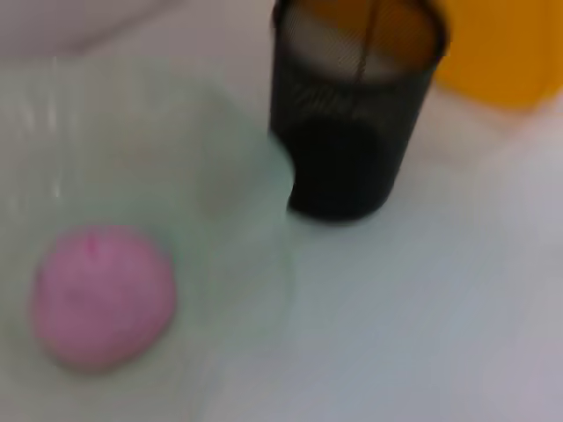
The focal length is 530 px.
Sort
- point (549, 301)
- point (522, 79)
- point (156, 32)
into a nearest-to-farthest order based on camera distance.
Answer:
point (549, 301) → point (522, 79) → point (156, 32)

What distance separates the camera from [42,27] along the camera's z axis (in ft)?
1.142

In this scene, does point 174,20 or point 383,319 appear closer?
point 383,319

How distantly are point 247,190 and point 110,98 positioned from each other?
95 millimetres

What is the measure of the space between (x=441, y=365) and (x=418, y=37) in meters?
0.155

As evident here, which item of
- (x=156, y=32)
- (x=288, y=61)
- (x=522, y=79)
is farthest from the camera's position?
(x=156, y=32)

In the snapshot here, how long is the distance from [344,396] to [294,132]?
0.128 m

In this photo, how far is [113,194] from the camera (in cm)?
29.3

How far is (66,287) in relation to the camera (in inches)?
8.77

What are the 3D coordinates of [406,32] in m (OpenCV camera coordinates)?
(0.062, -0.087, 0.257)

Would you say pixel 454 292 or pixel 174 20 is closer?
pixel 454 292

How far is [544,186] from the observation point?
0.318m

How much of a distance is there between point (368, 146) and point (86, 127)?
153 mm

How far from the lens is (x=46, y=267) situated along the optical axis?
9.04 inches

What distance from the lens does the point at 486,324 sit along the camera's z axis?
268 millimetres

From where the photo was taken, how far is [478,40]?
0.335m

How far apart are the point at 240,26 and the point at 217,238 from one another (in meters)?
0.185

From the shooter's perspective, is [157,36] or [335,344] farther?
[157,36]

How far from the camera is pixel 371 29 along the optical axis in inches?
10.36

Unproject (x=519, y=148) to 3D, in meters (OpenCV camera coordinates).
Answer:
(0.150, -0.040, 0.334)

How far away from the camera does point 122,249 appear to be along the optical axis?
0.234 meters

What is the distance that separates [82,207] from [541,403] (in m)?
0.246

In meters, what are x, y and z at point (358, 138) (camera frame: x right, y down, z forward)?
(0.040, -0.036, 0.260)
